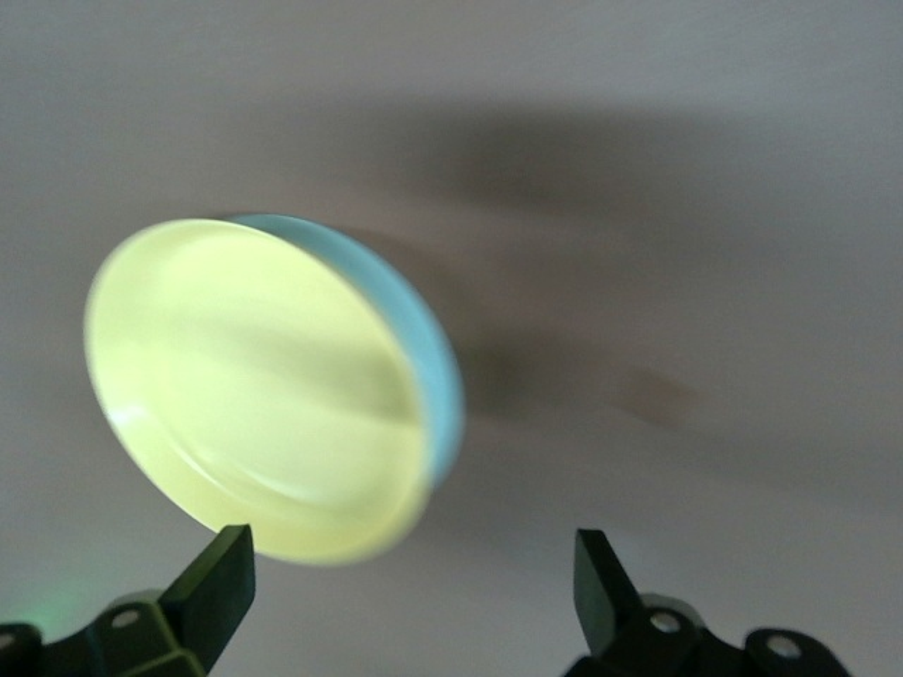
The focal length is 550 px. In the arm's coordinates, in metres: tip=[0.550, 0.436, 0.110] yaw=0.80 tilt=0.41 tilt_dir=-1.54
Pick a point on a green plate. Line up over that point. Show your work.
Green plate: at (435, 358)
Going straight down, the gripper lands at: (496, 376)
Error right in the image ~ -0.025 m
Error up in the image ~ 0.013 m
Image right, in the arm's axes = (cos(yaw), sin(yaw)) = (cos(0.80), sin(0.80)) = (0.697, 0.717)
Image up, in the arm's axes = (-sin(yaw), cos(yaw)) = (-0.717, 0.697)
Move = error right * image right + error up * image up = -0.025 * (0.697, 0.717) + 0.013 * (-0.717, 0.697) = (-0.027, -0.009) m
New position = tip + move = (0.550, 0.436) + (-0.027, -0.009) = (0.523, 0.427) m
Length of the move = sqrt((-0.027)**2 + (-0.009)**2) = 0.028 m
Lined up to begin with (within 0.02 m)? 0.028 >= 0.02, so no
